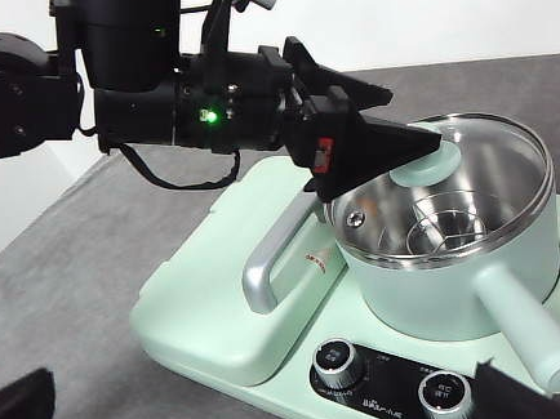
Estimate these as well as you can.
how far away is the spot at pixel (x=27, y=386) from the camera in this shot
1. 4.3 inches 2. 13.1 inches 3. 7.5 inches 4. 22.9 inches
1. 4.3 inches

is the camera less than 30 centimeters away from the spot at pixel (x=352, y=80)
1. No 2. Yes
1. No

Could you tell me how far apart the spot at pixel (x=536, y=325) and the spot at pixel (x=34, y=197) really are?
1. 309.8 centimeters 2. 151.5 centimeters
2. 151.5 centimeters

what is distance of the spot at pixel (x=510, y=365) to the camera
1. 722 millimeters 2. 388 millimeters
2. 388 millimeters

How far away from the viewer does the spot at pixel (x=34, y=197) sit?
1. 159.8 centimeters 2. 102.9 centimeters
1. 159.8 centimeters

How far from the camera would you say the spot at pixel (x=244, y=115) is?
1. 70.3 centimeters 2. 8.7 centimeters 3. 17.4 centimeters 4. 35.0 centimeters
4. 35.0 centimeters

